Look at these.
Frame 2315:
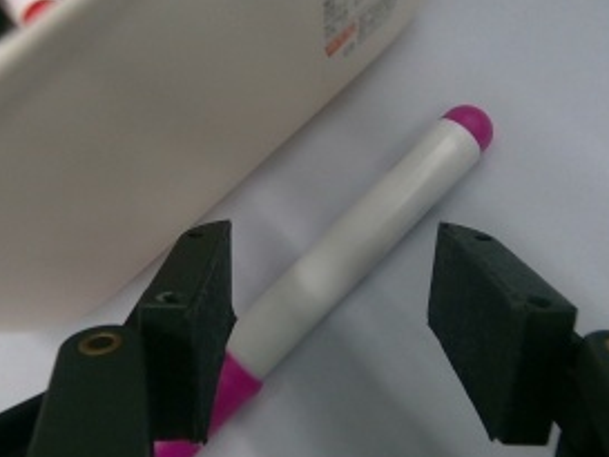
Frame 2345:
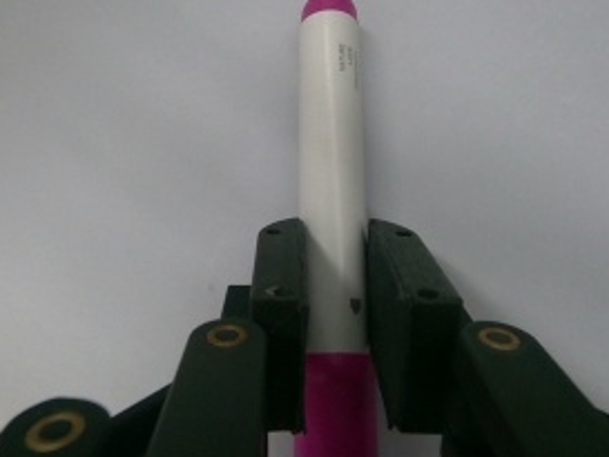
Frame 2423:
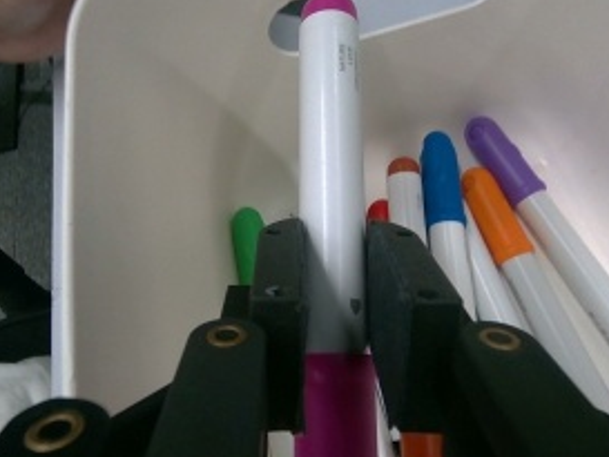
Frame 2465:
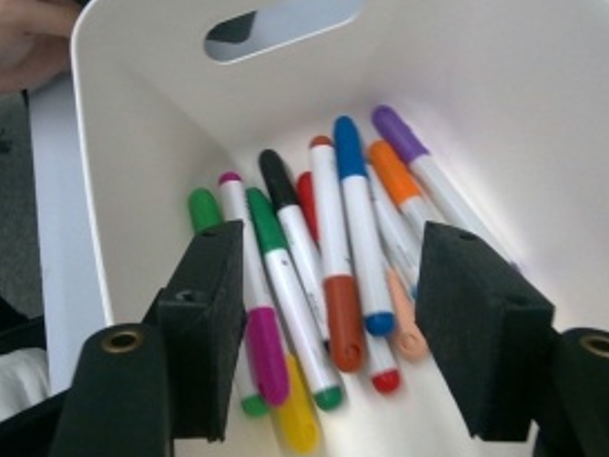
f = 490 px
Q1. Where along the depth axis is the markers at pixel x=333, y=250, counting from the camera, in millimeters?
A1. 266

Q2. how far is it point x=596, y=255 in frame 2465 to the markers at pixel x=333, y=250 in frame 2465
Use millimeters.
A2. 123

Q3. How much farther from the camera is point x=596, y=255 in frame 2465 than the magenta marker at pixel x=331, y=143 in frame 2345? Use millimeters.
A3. 122

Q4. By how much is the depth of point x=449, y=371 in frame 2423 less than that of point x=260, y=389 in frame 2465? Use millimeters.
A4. 166

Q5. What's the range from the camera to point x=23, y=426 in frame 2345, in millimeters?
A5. 54

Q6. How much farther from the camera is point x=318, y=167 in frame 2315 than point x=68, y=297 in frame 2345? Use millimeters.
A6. 25

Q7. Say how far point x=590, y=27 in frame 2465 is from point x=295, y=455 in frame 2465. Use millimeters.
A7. 223

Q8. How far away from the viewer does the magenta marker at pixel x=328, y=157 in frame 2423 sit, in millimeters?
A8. 103

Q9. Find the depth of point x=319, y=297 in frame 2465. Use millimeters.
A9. 257

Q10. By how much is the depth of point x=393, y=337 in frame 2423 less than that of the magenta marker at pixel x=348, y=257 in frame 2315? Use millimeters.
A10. 39

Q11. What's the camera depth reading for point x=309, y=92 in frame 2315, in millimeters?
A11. 121

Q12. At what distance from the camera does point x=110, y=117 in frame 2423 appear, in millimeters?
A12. 122

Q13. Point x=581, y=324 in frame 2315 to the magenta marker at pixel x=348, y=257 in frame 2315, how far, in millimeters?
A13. 60

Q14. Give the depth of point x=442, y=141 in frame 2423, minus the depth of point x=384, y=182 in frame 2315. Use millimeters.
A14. 102

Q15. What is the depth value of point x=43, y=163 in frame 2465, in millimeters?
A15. 344

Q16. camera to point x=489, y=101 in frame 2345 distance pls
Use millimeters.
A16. 130

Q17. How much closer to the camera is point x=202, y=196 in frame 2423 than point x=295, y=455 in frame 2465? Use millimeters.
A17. 60

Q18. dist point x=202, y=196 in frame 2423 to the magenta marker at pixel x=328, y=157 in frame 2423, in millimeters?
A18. 88

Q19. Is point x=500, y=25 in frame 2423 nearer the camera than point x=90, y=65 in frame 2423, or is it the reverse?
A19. point x=90, y=65 in frame 2423

